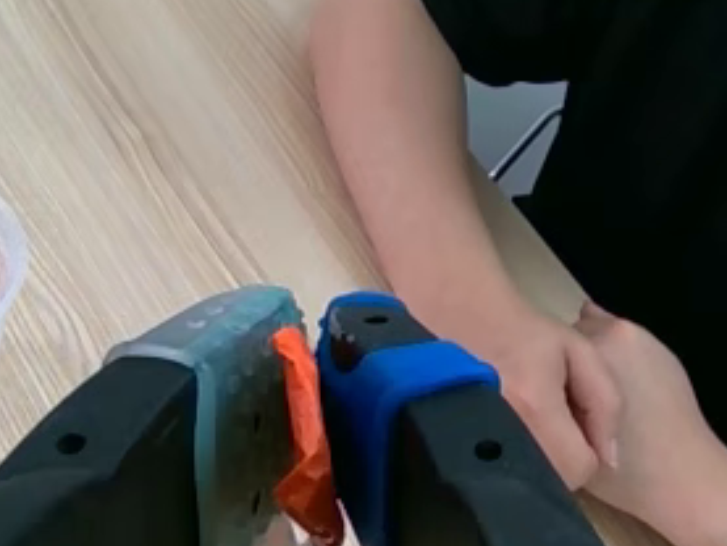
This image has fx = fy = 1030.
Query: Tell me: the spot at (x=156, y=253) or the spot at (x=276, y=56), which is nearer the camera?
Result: The spot at (x=156, y=253)
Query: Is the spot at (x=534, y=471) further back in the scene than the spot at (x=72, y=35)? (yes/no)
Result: No
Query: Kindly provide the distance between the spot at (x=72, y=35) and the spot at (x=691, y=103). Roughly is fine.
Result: 363 millimeters
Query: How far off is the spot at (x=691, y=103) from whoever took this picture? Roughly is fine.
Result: 578 millimeters
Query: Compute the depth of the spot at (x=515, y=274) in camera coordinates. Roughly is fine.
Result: 628 millimeters
